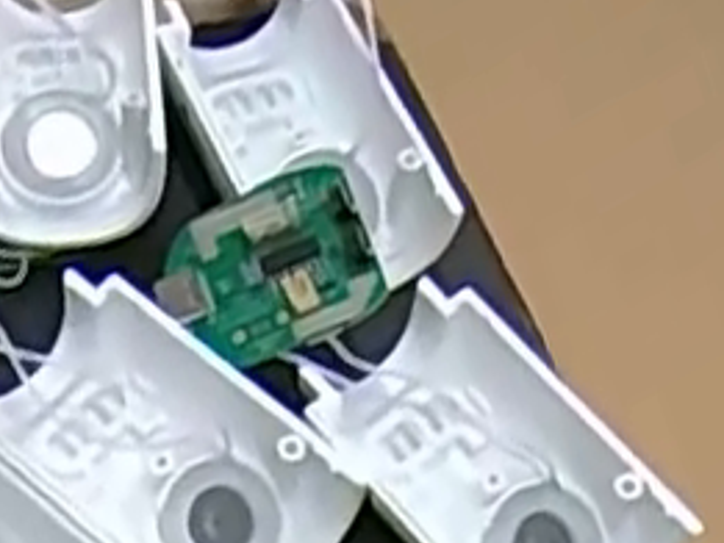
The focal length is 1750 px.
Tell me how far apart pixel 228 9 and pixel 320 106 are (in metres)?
0.033

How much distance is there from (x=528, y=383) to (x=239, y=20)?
94 millimetres

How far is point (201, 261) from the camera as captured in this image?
282 millimetres

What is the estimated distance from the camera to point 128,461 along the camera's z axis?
0.915 feet

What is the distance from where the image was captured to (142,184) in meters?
0.290

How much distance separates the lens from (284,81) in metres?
0.320

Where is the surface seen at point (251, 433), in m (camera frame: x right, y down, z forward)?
(-0.017, 0.025, 0.270)

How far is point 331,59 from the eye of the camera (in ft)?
1.029

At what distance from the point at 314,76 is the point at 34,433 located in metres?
0.085

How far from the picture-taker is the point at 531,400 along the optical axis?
0.283 m

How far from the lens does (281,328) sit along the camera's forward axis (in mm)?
275

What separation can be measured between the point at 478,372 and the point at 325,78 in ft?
0.208

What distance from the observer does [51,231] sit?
291 millimetres

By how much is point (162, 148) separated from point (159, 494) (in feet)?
0.184

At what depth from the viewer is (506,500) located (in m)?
0.274

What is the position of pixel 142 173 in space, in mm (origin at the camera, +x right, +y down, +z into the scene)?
(-36, -16, 287)

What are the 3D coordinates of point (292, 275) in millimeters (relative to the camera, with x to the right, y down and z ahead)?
(-11, 1, 275)
